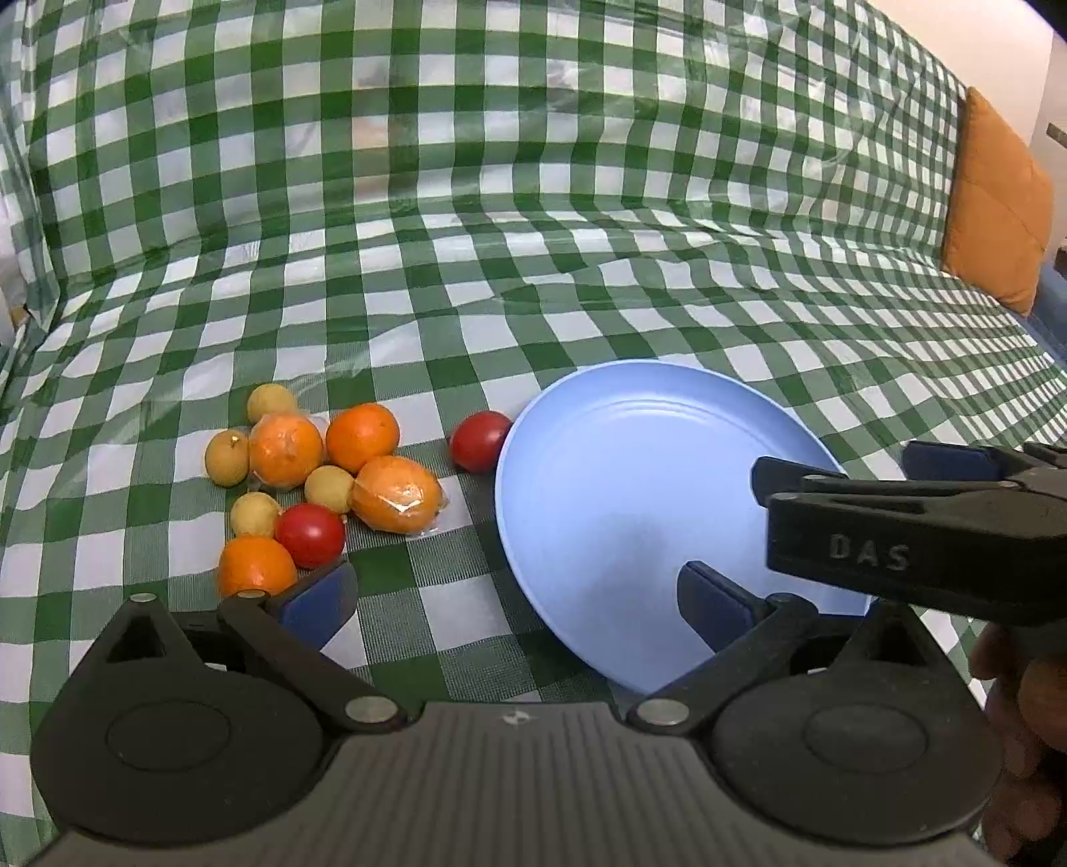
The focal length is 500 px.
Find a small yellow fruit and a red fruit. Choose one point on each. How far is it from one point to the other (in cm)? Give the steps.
Small yellow fruit: at (227, 449), depth ≈ 21.4 cm
Red fruit: at (475, 443), depth ≈ 24.0 cm
Difference in the image plane ≈ 12.2 cm
Depth difference = 24.0 − 21.4 = 2.6 cm
Distance = √(difference in the image plane² + depth difference²) = √(12.2² + 2.6²) = 12.5 cm
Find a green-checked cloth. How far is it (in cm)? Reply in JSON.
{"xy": [431, 212], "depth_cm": 42.0}
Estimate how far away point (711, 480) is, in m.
0.258
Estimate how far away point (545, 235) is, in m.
0.403
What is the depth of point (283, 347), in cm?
28.6
